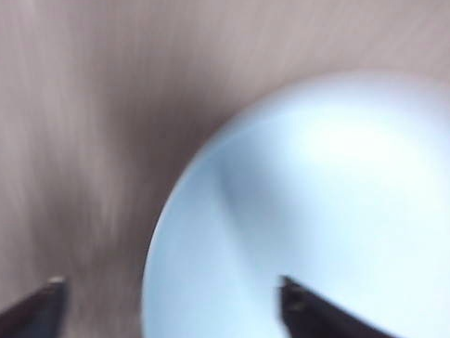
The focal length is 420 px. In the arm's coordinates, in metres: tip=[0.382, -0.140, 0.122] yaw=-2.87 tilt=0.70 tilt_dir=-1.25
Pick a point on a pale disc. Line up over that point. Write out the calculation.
Pale disc: pixel (315, 252)
Where the gripper would land: (182, 319)
Offset right in the picture ≈ 0.077 m
Offset up in the picture ≈ 0.037 m
Picture right, in the arm's axes = (cos(yaw), sin(yaw)) = (cos(-2.87), sin(-2.87)) = (-0.963, -0.268)
Picture up, in the arm's axes = (-sin(yaw), cos(yaw)) = (0.268, -0.963)
Move = offset right × picture right + offset up × picture up = 0.077 × (-0.963, -0.268) + 0.037 × (0.268, -0.963) = (-0.064, -0.056) m
Goal = tip + move = (0.382, -0.140) + (-0.064, -0.056) = (0.318, -0.196) m
Length of the move = √((-0.064)² + (-0.056)²) = 0.085 m
Lined up already (within 0.02 m)? 0.085 ≥ 0.02, so no
